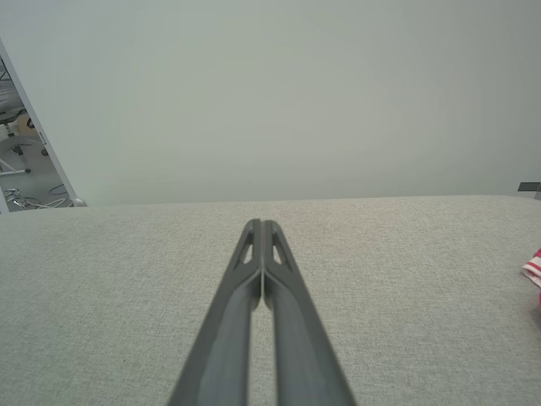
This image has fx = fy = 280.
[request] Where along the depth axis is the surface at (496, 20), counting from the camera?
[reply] ~43.9 cm.
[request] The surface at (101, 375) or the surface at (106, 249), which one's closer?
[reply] The surface at (101, 375).
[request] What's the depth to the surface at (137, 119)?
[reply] ~64.7 cm.
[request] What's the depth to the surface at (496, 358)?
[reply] ~20.5 cm.
